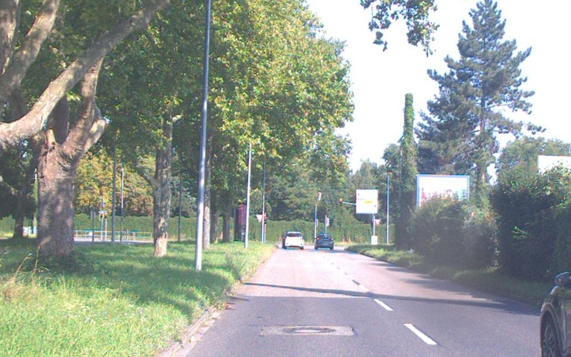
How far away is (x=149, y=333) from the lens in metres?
11.8

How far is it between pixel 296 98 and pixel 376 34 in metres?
13.5

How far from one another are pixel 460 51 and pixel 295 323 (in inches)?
2362

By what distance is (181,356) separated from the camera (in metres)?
12.2

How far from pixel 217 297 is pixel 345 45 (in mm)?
50171

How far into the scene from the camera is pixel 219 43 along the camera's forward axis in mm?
32262

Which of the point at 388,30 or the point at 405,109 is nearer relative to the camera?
the point at 388,30

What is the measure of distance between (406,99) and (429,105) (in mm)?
4332

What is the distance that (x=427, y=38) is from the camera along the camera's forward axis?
73.9 feet

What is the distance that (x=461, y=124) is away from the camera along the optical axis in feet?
242

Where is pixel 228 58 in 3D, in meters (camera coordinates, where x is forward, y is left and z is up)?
(33.22, 1.91, 3.85)

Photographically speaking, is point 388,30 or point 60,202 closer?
point 60,202

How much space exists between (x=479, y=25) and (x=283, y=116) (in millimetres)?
39495

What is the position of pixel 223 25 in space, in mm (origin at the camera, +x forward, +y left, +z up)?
(29124, 1816, 4284)

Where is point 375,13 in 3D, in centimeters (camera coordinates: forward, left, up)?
(2355, -216, 376)

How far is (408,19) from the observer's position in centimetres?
2271

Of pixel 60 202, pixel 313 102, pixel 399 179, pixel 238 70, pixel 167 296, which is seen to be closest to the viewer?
pixel 167 296

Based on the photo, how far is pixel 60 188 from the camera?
22.0 m

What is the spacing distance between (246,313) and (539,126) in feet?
195

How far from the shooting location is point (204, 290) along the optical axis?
1922 centimetres

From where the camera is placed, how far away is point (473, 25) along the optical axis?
2919 inches

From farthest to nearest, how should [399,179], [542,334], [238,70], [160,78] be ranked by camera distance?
[399,179] → [238,70] → [160,78] → [542,334]

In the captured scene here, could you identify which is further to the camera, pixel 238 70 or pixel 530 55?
pixel 530 55
